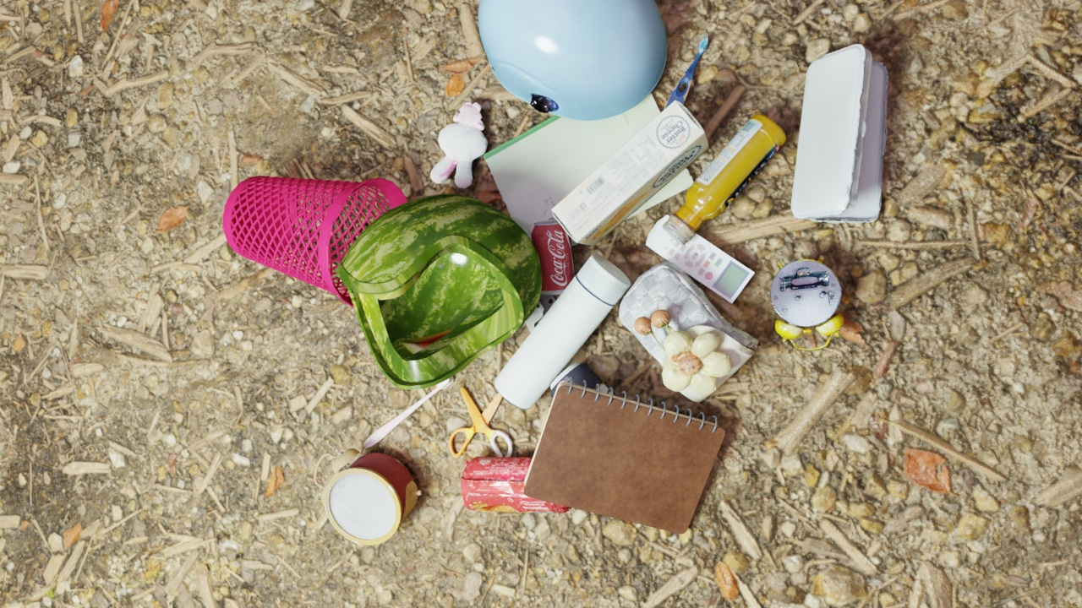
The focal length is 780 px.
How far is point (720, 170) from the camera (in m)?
0.96
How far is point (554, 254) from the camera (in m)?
1.03
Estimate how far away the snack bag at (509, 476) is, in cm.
106.3
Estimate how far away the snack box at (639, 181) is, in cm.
100.1
